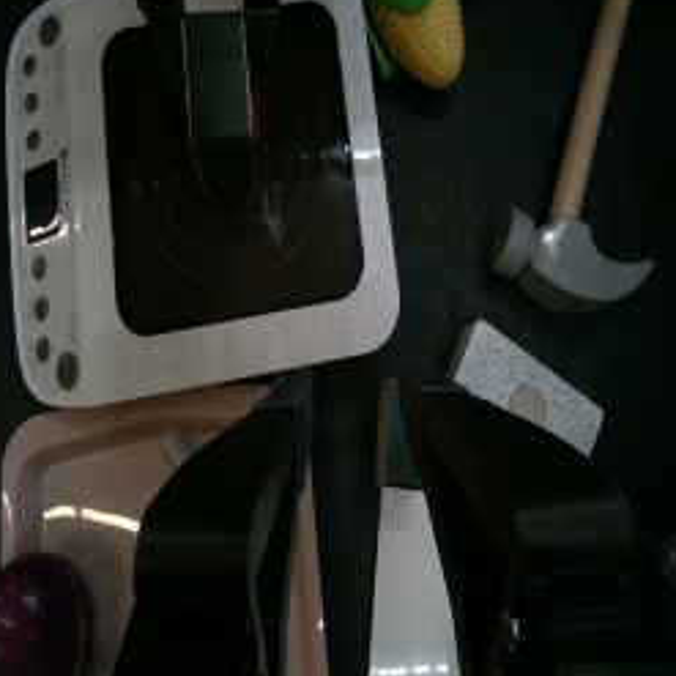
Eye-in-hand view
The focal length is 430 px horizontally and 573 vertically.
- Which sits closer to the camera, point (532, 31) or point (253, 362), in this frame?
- point (253, 362)
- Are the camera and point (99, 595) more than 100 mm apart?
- yep
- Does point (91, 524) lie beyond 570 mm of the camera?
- nope
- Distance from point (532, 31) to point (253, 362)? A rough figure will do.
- approx. 237 mm
